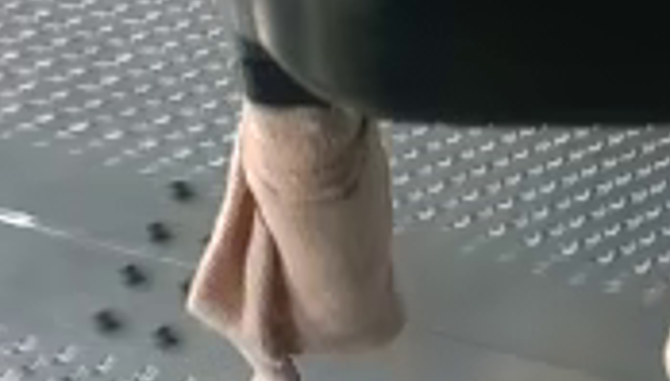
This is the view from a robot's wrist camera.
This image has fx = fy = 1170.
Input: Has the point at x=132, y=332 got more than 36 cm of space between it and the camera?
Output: Yes
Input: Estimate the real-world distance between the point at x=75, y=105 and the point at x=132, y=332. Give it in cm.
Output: 16.4
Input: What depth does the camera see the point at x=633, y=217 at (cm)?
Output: 62.9
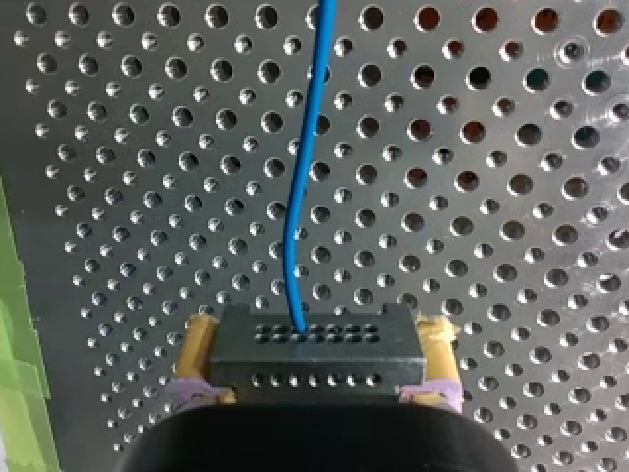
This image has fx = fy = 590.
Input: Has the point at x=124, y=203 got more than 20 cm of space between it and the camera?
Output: Yes
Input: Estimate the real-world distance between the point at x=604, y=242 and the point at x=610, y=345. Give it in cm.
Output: 5.0
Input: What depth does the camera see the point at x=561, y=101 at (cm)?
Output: 22.1
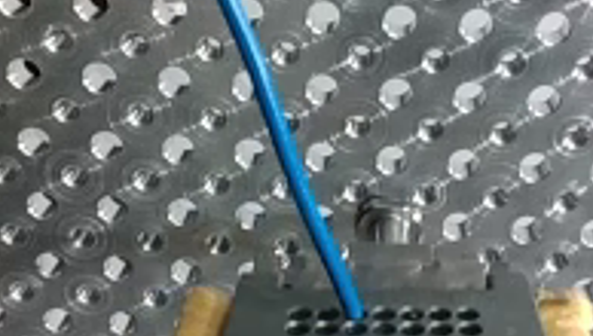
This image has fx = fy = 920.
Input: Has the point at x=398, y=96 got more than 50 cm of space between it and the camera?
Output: No
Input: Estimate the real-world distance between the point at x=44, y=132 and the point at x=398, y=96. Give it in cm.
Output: 9.9
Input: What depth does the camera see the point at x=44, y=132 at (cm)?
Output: 26.4
